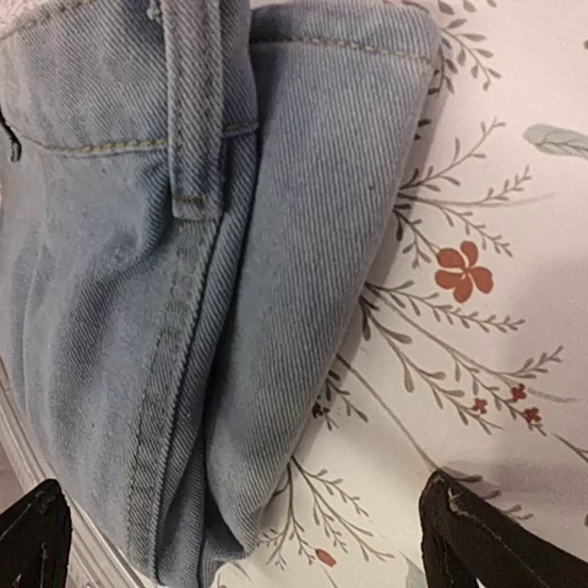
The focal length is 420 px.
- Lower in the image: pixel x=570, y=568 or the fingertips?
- Pixel x=570, y=568 is lower in the image.
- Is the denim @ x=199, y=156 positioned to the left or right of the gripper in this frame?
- Left.
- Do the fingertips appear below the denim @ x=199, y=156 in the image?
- Yes.
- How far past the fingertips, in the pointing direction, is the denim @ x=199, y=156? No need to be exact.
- 3 centimeters more.
